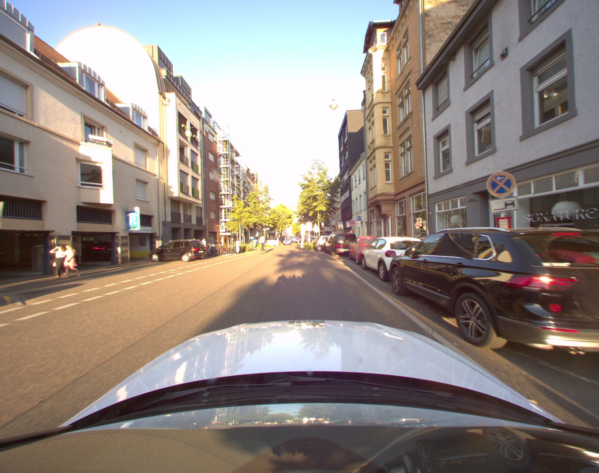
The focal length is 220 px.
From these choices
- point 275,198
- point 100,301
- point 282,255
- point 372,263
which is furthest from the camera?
point 275,198

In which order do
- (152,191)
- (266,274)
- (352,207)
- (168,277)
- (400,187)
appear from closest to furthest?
(266,274) → (168,277) → (400,187) → (152,191) → (352,207)

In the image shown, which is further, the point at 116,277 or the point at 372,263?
the point at 116,277

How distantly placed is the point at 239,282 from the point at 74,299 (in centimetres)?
477

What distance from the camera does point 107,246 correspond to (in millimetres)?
17820

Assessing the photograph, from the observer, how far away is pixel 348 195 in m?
34.3

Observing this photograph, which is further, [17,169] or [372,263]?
[17,169]

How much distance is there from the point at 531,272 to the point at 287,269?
892cm

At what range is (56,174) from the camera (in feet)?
39.1

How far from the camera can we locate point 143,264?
51.9ft

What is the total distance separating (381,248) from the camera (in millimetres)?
7843

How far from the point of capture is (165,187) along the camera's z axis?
21.2 meters

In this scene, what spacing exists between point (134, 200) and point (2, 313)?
13729 millimetres

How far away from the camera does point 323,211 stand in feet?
92.9

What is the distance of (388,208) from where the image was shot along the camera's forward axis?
57.2 ft

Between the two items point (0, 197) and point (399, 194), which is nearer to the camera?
point (0, 197)

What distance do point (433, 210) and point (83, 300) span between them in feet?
48.6

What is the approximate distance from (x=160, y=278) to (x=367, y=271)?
9004 millimetres

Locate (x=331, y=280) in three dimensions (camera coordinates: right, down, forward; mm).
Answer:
(976, 1545, 7738)

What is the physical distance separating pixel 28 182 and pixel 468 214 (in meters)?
20.2

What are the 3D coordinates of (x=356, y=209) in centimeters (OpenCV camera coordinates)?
(722, -349, 3045)

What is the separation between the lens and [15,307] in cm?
621

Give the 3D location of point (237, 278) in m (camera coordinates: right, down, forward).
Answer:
(-2.54, 1.63, 8.59)
